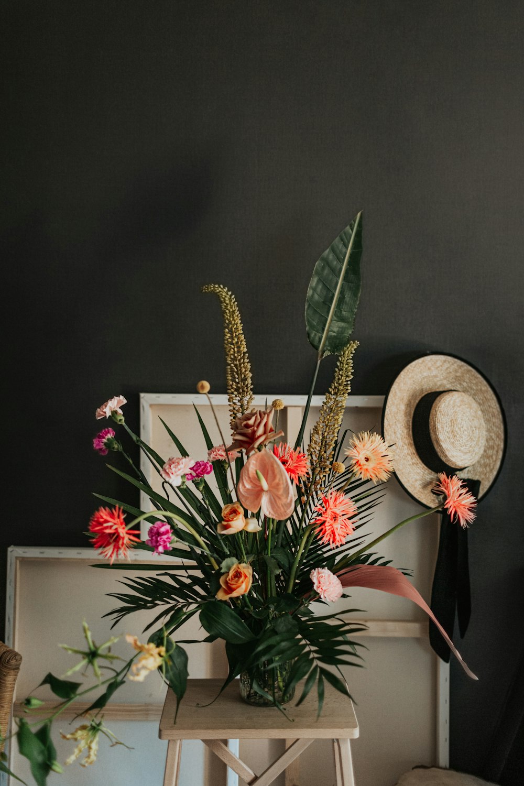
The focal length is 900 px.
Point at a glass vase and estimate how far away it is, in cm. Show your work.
Pixel: (266, 684)
Edge pixels: (240, 692), (288, 676)
Span in pixels = √((288 − 240)² + (692 − 676)²) = 51 px
True span ≈ 9.8 cm
Distance = focal length × true span / span in pixels = 900 × 9.8 / 51 = 172.9 cm
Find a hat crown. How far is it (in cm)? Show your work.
Pixel: (457, 429)
Edge pixels: (450, 391), (464, 467)
Span in pixels = √((464 − 450)² + (467 − 391)²) = 77 px
True span ≈ 18.2 cm
Distance = focal length × true span / span in pixels = 900 × 18.2 / 77 = 212.7 cm
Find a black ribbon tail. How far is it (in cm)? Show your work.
Pixel: (451, 581)
Edge pixels: (442, 659), (462, 479)
Span in pixels = √((462 − 442)² + (659 − 479)²) = 181 px
True span ≈ 43.8 cm
Distance = focal length × true span / span in pixels = 900 × 43.8 / 181 = 217.8 cm
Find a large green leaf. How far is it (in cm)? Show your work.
Pixel: (335, 292)
Edge pixels: (319, 358), (360, 212)
Span in pixels = √((360 − 319)² + (358 − 212)²) = 152 px
True span ≈ 32.1 cm
Distance = focal length × true span / span in pixels = 900 × 32.1 / 152 = 190.1 cm
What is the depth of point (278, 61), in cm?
227.6
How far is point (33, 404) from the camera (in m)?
2.280
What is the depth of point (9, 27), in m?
2.289
